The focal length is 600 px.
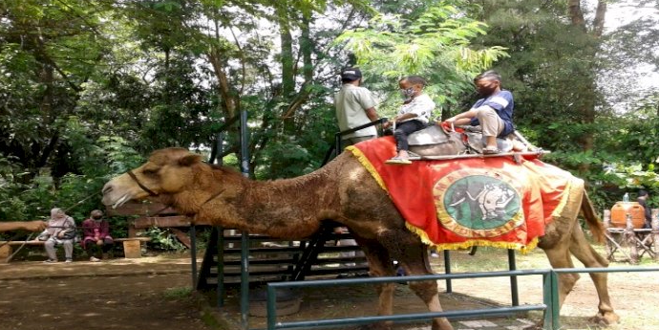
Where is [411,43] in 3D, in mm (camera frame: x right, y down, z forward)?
(1557, -2312, 11400)

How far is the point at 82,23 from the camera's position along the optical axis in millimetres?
14317

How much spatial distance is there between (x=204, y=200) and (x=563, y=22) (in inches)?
661

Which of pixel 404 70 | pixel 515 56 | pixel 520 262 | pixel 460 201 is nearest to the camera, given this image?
pixel 460 201

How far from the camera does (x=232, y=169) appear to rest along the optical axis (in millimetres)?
5979

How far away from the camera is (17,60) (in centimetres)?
1711

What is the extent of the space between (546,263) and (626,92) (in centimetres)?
936

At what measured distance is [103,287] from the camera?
10.7 meters

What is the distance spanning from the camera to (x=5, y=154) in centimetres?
1843

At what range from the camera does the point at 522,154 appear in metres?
6.38

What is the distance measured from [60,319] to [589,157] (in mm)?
15353

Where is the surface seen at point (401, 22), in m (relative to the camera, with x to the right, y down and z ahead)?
(1.64, -3.23, 13.57)

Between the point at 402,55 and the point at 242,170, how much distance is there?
198 inches

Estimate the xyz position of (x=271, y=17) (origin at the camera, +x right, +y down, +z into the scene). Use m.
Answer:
(-1.12, -2.85, 11.64)

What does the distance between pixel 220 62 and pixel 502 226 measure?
12.9 metres

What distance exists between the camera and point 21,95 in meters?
18.2

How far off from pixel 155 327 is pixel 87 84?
1422cm

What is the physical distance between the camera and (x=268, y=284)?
427cm

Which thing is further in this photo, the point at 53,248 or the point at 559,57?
the point at 559,57

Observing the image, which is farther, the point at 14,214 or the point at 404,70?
the point at 14,214

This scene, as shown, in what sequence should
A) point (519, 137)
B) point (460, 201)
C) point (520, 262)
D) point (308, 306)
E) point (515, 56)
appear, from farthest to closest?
point (515, 56), point (520, 262), point (308, 306), point (519, 137), point (460, 201)

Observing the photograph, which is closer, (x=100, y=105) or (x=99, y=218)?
(x=99, y=218)

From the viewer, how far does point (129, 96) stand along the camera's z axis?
1883cm
